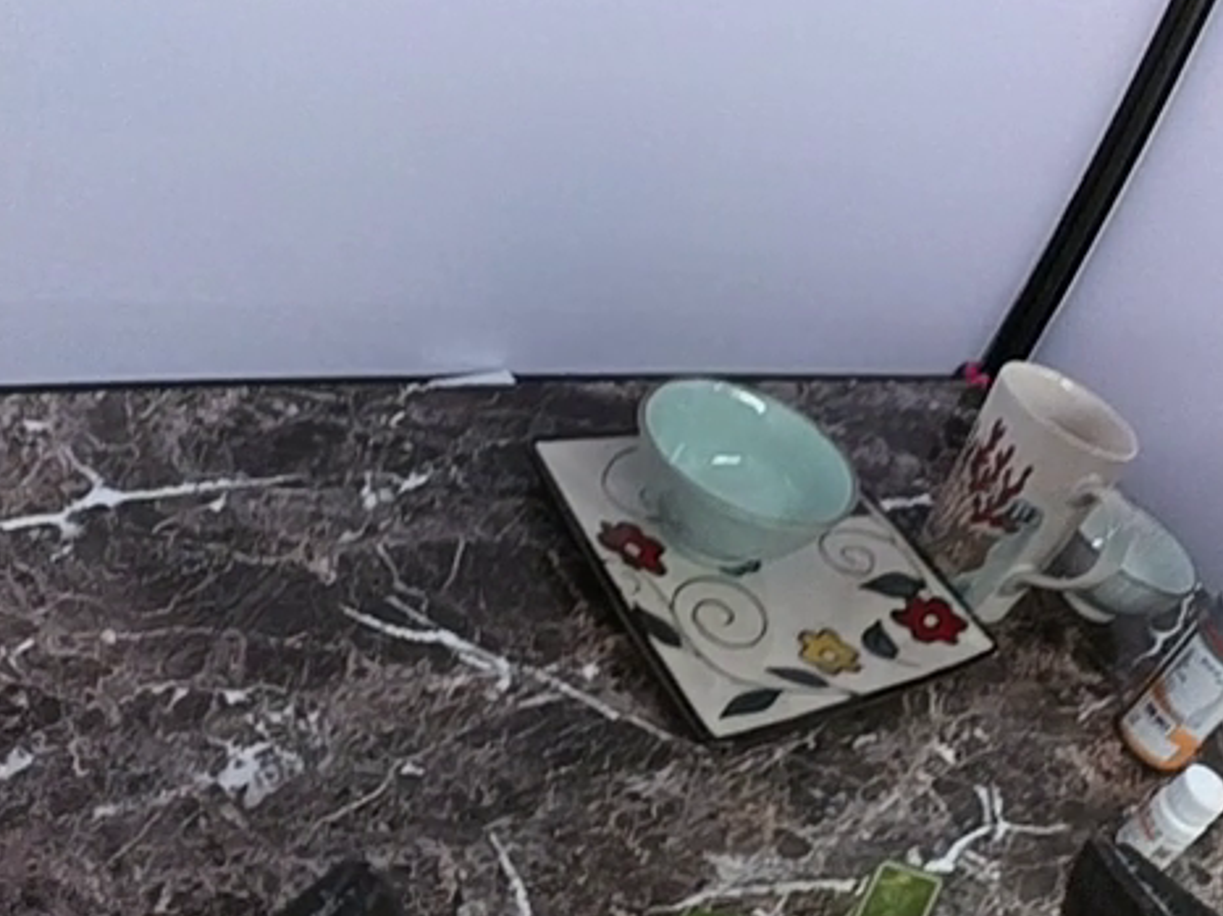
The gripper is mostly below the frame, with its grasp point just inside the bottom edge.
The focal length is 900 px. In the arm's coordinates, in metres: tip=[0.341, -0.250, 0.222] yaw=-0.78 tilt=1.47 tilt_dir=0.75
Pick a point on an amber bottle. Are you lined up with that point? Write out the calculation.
Amber bottle: pixel (1192, 696)
Going straight down, the gripper lands: below the picture
Error right in the picture: about 0.332 m
Error up in the picture: about 0.255 m
Picture right, in the arm's axes = (cos(yaw), sin(yaw)) = (cos(-0.78), sin(-0.78)) = (0.711, -0.703)
Picture up, in the arm's axes = (-sin(yaw), cos(yaw)) = (0.703, 0.711)
Move = error right * picture right + error up * picture up = 0.332 * (0.711, -0.703) + 0.255 * (0.703, 0.711) = (0.415, -0.052) m
New position = tip + move = (0.341, -0.250) + (0.415, -0.052) = (0.756, -0.302) m
Length of the move = sqrt(0.415^2 + (-0.052)^2) = 0.418 m
Lined up (within 0.02 m)? 0.418 >= 0.02, so no
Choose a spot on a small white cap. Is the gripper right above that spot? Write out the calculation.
Small white cap: pixel (1179, 809)
Going straight down, the gripper lands: below the picture
Error right in the picture: about 0.295 m
Error up in the picture: about 0.179 m
Picture right, in the arm's axes = (cos(yaw), sin(yaw)) = (cos(-0.78), sin(-0.78)) = (0.711, -0.703)
Picture up, in the arm's axes = (-sin(yaw), cos(yaw)) = (0.703, 0.711)
Move = error right * picture right + error up * picture up = 0.295 * (0.711, -0.703) + 0.179 * (0.703, 0.711) = (0.336, -0.080) m
New position = tip + move = (0.341, -0.250) + (0.336, -0.080) = (0.677, -0.330) m
Length of the move = sqrt(0.336^2 + (-0.080)^2) = 0.345 m
Lined up (within 0.02 m)? 0.345 >= 0.02, so no
